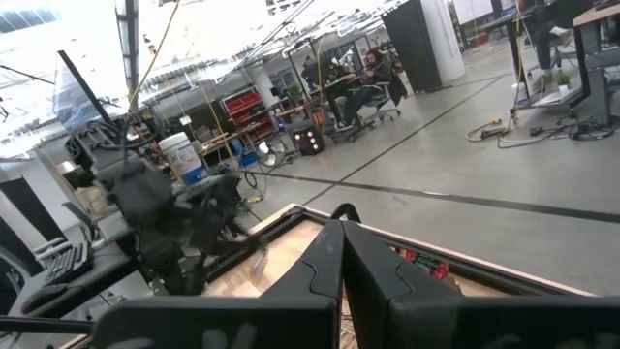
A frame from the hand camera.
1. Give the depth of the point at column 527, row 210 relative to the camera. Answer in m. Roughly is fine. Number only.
1.8
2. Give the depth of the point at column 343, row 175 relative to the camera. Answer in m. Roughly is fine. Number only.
3.7
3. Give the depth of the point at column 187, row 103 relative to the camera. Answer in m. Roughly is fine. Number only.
4.8
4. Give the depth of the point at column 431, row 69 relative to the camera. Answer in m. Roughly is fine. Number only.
5.3
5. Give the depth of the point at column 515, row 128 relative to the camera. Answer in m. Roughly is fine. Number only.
2.9
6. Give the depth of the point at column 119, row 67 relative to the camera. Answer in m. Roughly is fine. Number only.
3.9
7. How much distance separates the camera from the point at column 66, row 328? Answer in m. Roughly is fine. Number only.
0.6
